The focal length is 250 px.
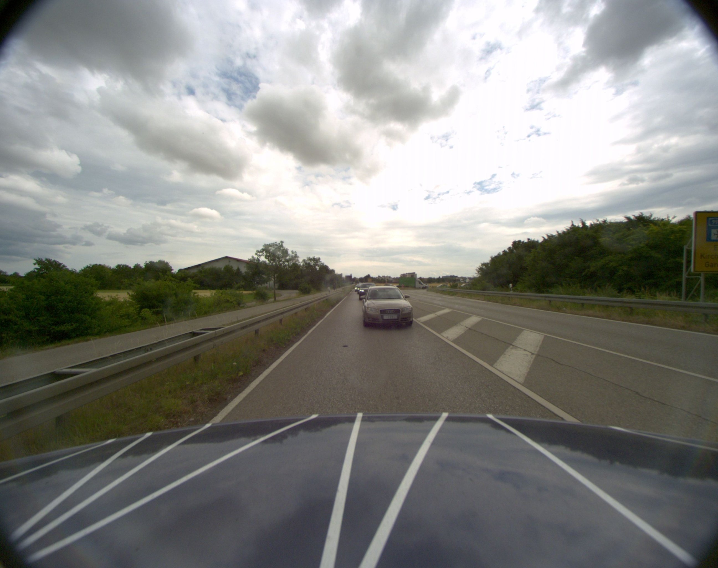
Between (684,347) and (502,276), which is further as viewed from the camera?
(502,276)

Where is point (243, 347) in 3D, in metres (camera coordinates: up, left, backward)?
(-1.44, 2.78, -6.02)

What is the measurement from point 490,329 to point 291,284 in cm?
7119

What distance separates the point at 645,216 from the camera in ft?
70.2

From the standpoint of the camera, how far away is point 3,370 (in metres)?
5.40

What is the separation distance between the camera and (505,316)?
11.7 meters

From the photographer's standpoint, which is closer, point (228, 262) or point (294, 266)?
point (294, 266)

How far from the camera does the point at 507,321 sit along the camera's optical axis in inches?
400

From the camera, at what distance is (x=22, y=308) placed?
7.36 meters

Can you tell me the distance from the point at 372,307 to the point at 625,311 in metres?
9.43

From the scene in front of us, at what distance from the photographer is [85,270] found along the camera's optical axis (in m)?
62.4

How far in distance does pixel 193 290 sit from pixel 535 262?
2714 cm

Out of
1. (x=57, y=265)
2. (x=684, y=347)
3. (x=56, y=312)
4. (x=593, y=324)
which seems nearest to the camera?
(x=684, y=347)

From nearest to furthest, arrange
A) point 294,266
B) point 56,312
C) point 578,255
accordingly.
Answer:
point 56,312 < point 578,255 < point 294,266

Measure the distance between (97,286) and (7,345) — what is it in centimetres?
265

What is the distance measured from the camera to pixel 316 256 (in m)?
63.7

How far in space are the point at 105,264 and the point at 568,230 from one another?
342 feet

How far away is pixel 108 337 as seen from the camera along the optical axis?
30.3 feet

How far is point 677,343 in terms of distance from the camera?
20.6ft

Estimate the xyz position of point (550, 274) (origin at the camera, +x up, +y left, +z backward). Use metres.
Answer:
(1.04, -16.07, -21.34)

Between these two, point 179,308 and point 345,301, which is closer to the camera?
point 179,308

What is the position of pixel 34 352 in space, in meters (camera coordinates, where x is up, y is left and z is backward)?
(-1.71, 8.48, -6.56)

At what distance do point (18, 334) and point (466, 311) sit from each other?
17.1 metres
